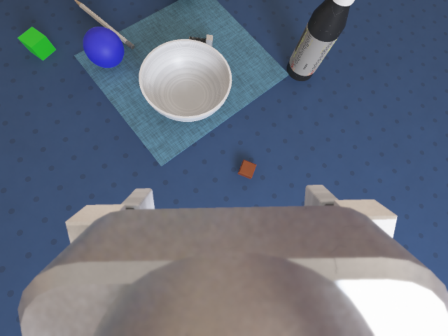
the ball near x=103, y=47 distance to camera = 0.343 m.
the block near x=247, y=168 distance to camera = 0.353 m.
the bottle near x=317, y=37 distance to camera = 0.328 m.
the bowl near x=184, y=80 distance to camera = 0.391 m.
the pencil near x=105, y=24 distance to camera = 0.403 m.
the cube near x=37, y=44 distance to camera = 0.364 m.
